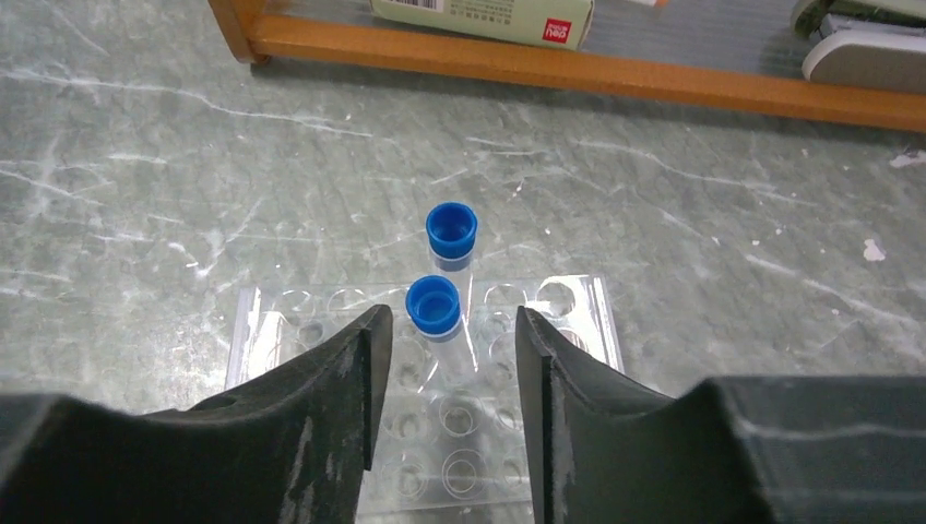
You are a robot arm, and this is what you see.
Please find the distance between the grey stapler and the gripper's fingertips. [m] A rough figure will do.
0.26 metres.
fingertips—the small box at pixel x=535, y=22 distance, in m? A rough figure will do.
0.17 metres.
